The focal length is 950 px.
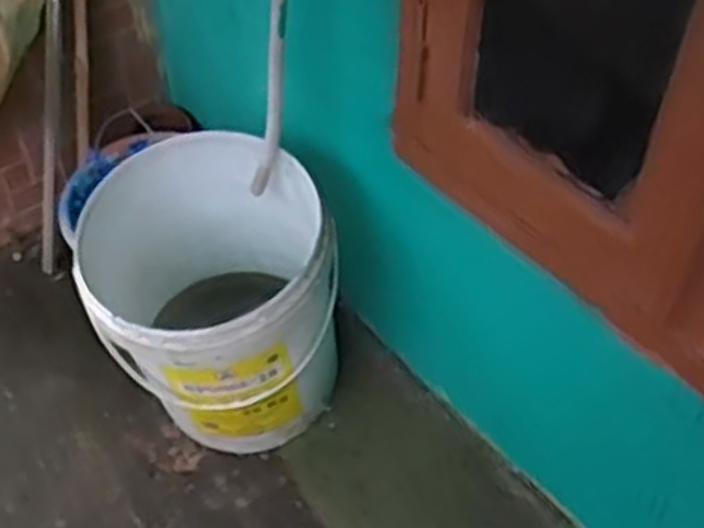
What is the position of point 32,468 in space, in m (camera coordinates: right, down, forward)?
(-0.468, 0.299, 1.370)

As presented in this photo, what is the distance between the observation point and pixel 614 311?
1.00 m

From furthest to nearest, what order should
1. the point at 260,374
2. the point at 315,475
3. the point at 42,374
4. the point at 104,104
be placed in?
the point at 104,104, the point at 42,374, the point at 315,475, the point at 260,374

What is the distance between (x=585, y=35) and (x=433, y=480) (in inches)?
46.31

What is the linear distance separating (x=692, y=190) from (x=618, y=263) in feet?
0.42

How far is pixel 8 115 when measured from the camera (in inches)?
59.19

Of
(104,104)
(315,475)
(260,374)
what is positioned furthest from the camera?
(104,104)

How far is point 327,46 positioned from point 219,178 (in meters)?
0.23

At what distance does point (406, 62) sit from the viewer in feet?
3.59

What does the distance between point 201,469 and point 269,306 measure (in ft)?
1.29

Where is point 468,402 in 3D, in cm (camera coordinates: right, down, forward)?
(17.0, 20.3, 139.9)

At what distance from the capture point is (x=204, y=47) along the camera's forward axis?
1501 mm

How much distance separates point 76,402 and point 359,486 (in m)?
0.47

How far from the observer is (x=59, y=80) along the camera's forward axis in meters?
1.50

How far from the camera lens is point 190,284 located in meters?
1.40

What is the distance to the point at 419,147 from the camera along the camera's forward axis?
3.744 feet

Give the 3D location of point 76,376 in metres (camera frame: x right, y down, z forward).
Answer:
(-0.435, 0.177, 1.477)

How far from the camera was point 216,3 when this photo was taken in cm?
140.7

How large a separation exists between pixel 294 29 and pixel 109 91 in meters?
0.56

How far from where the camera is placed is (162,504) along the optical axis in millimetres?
1343

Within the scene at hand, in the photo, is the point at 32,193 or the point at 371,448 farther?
the point at 32,193

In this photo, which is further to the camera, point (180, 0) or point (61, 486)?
point (180, 0)

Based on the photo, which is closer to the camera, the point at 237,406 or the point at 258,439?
the point at 237,406
